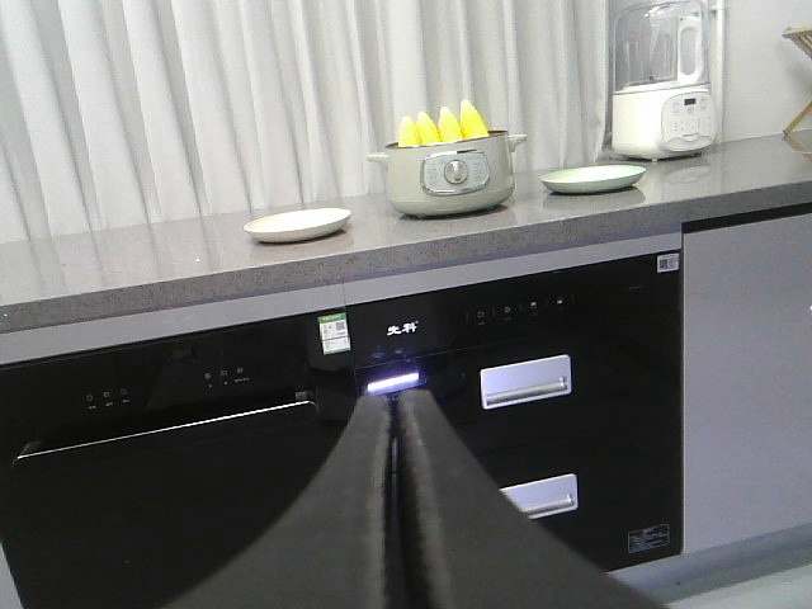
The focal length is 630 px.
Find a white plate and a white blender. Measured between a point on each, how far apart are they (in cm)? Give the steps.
White plate: at (267, 229), depth ≈ 119.2 cm
White blender: at (664, 114), depth ≈ 146.6 cm
Offset across the image ≈ 91.2 cm
Depth offset = 146.6 - 119.2 = 27.4 cm
Straight-line distance = √(offset across the image² + depth offset²) = √(91.2² + 27.4²) = 95.2 cm
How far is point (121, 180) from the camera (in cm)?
151.5
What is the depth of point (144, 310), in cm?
95.3
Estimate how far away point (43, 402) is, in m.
0.963
